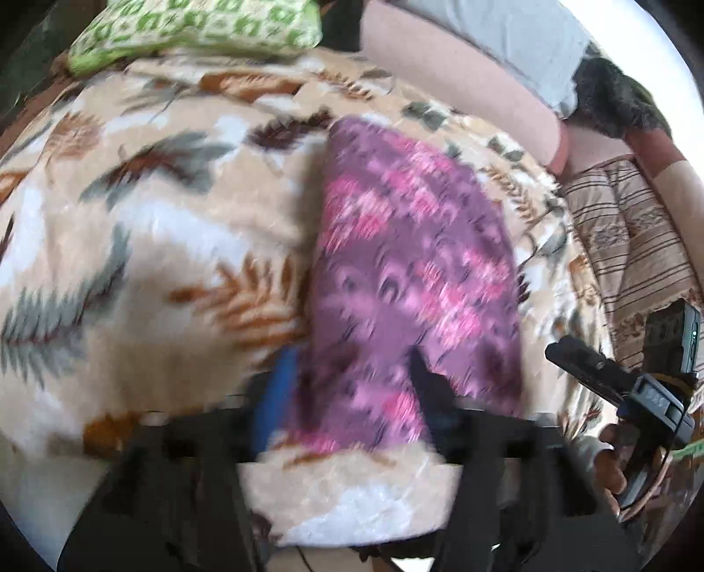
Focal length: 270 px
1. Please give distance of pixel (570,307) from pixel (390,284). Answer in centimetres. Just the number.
40.1
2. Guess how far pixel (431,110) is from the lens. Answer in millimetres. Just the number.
475
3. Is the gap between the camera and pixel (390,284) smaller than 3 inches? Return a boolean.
False
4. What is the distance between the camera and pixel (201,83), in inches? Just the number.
10.3
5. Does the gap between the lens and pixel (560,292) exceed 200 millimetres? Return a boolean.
True
